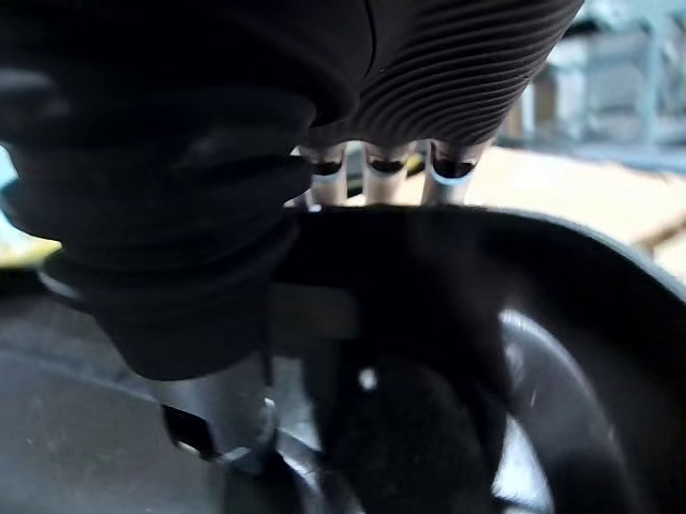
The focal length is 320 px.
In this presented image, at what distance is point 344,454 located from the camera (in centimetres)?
11.7

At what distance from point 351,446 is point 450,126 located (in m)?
0.11

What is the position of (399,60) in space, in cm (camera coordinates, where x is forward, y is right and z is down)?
(6.7, 1.3, -4.3)

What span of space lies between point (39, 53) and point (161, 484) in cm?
12.9

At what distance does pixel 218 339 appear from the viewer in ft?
0.22

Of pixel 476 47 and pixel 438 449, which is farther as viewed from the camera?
pixel 438 449

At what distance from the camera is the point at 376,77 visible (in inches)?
2.80

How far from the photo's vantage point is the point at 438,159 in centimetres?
11.4

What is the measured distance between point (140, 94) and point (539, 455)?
143mm

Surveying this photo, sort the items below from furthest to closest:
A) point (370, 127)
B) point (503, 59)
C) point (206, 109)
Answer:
point (370, 127) > point (503, 59) > point (206, 109)

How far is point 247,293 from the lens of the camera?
63mm

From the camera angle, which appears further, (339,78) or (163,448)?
(163,448)

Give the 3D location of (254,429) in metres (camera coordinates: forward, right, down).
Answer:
(0.094, -0.023, 0.046)

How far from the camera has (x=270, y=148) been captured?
0.184ft

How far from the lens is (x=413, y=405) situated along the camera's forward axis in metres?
0.13

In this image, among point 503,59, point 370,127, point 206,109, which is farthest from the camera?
point 370,127

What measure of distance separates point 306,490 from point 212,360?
0.227 ft

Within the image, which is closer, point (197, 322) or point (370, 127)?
point (197, 322)

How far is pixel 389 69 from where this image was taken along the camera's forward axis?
6.9 centimetres

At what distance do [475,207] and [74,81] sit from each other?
114 mm

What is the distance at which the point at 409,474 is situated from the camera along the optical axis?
0.11 metres

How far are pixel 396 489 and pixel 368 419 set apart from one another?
0.02 meters

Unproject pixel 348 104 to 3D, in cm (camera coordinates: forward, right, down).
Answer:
(7.1, 0.3, -3.6)
